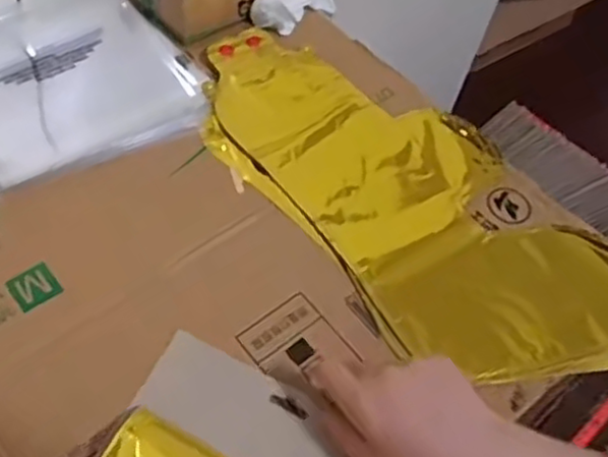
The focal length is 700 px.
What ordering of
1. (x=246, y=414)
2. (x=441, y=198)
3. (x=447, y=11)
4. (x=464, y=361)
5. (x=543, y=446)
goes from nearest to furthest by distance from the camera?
1. (x=543, y=446)
2. (x=246, y=414)
3. (x=464, y=361)
4. (x=441, y=198)
5. (x=447, y=11)

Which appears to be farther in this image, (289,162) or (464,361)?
(289,162)

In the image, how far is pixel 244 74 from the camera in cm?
66.3

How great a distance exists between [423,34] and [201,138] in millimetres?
1002

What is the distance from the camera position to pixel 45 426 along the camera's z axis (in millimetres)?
469

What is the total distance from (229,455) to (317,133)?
0.295 metres

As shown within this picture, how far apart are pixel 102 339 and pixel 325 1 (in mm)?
456

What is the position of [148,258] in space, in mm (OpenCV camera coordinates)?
(-124, 23, 551)

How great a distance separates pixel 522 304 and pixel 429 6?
40.45 inches

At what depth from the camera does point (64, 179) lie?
1.882 ft

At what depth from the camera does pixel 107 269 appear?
54.0cm

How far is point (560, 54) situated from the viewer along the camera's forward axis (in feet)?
6.559

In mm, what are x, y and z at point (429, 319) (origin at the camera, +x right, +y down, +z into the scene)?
(95, 69, 550)

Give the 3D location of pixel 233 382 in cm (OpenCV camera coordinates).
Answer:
(-5.0, 10.8, 49.8)

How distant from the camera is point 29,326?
1.661 feet

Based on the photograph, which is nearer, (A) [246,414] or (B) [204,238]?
(A) [246,414]

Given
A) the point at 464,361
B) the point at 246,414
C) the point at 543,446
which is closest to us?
the point at 543,446

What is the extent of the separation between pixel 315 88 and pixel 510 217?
21.5 cm

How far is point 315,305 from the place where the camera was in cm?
54.9

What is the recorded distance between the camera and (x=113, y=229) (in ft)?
1.825

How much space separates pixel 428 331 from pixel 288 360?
111 millimetres

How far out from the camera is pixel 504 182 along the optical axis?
641 millimetres
